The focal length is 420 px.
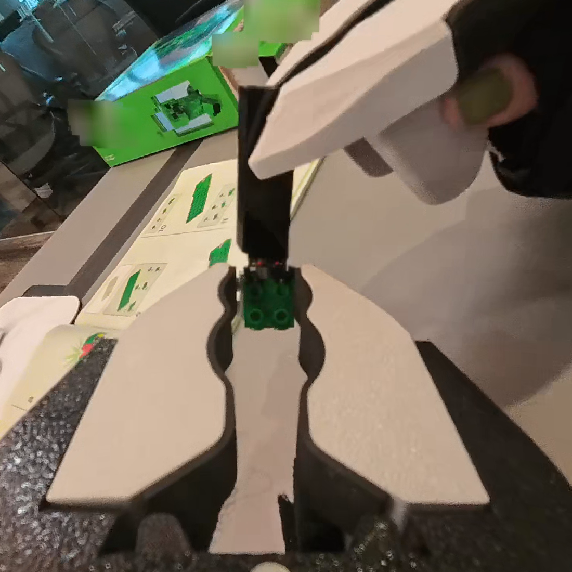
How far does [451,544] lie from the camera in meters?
0.058

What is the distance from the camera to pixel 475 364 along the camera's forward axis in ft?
0.563

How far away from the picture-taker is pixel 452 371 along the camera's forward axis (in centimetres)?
8.9

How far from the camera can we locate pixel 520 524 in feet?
0.200

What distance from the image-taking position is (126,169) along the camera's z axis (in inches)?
22.36

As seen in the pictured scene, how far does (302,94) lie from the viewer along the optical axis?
0.354 feet

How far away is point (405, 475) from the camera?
67 millimetres

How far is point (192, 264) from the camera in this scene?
320 millimetres
